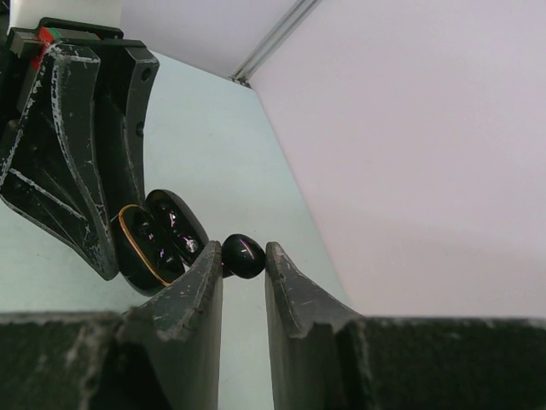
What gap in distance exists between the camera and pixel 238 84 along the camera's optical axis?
0.95 metres

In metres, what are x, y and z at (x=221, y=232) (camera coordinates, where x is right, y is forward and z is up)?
(-0.090, 0.630, -0.048)

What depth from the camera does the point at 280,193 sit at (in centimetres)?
82.7

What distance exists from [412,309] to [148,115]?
2.008 feet

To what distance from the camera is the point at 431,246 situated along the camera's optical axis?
0.70 metres

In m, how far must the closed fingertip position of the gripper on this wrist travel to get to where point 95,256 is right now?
0.10

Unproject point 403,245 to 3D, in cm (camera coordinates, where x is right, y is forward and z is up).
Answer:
(25.4, 73.6, -7.9)

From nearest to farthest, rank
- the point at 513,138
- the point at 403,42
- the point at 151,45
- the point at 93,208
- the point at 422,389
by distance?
the point at 422,389 → the point at 93,208 → the point at 513,138 → the point at 403,42 → the point at 151,45

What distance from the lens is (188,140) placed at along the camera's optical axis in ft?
2.28

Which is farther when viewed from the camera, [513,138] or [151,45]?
[151,45]

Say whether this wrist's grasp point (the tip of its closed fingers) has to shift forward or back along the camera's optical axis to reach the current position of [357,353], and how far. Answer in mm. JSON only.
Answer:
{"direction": "back", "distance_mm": 107}

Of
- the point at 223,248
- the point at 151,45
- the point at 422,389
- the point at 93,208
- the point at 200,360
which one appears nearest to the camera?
the point at 422,389

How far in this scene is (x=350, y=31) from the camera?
0.83m

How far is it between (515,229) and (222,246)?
2.069 feet

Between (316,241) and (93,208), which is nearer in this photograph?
(93,208)

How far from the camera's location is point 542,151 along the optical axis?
0.60 metres

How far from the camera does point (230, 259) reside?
13.8cm

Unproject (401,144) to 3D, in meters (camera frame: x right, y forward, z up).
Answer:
(0.253, 0.748, 0.119)

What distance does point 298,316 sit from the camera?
0.08 meters

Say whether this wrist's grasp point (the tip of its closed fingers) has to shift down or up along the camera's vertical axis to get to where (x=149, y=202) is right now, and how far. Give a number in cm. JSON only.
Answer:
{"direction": "up", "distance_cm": 2.0}

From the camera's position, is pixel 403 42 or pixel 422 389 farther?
pixel 403 42

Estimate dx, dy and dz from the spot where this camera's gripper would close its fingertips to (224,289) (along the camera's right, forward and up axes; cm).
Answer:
(-6.4, 42.3, -11.4)

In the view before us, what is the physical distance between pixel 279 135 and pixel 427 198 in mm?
402

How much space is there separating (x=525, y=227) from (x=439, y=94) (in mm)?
275

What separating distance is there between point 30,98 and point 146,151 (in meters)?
0.45

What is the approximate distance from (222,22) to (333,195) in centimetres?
48.8

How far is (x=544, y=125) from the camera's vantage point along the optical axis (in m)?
0.60
